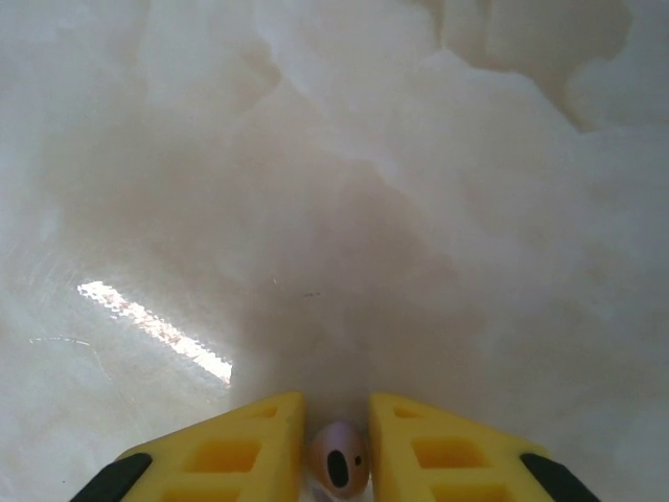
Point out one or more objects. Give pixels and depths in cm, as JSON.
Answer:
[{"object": "tiny pink earbud", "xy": [340, 459], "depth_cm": 8.6}]

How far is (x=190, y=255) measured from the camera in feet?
0.298

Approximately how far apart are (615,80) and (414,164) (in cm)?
4.4

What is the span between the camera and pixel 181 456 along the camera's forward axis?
6.4cm

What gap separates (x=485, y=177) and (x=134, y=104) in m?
0.077

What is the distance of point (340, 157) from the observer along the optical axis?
87 mm

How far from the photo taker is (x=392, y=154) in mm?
87

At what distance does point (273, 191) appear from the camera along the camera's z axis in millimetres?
89

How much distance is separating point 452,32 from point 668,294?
0.072 meters

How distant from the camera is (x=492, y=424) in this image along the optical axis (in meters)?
0.092

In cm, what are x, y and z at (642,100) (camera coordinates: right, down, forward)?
(6.3, -3.2, 8.4)

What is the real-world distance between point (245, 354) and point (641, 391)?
0.089 metres

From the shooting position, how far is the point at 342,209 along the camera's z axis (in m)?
0.088

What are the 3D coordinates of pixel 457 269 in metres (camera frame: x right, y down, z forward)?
(0.026, 0.003, 0.089)

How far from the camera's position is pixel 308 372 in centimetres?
9.3
